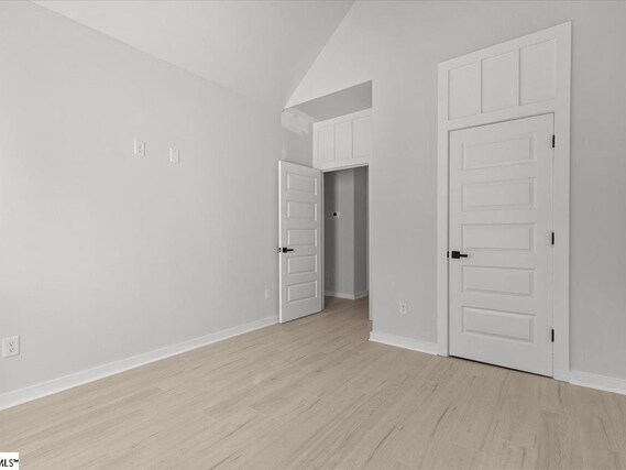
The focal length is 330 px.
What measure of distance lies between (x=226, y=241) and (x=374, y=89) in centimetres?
231

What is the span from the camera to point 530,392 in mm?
2350

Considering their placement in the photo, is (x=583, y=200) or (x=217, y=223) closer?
(x=583, y=200)

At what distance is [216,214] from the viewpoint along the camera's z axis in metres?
3.62

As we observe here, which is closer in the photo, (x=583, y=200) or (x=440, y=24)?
(x=583, y=200)

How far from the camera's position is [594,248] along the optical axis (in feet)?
7.89

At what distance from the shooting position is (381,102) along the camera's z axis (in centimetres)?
348

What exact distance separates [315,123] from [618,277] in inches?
151

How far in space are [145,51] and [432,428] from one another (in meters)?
3.71

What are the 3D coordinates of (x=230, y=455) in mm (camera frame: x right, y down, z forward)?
(-431, 1152, 1739)

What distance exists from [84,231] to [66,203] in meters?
0.25

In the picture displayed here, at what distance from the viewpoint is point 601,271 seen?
2384 millimetres

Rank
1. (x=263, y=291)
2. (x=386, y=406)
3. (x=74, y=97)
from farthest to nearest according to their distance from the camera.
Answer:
(x=263, y=291)
(x=74, y=97)
(x=386, y=406)

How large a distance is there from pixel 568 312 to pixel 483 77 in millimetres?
2036

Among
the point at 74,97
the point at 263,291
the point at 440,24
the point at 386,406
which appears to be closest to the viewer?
the point at 386,406

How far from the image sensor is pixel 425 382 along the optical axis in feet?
8.33

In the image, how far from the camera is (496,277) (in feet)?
9.25

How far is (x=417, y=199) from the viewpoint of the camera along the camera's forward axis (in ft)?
10.7

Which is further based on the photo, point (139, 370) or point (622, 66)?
point (139, 370)

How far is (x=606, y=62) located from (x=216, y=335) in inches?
162

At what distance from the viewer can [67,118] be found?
255 centimetres

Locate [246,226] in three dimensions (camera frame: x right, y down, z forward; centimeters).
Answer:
(-78, -10, 395)

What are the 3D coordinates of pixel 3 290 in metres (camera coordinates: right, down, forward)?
(-2.10, 0.37, 2.28)
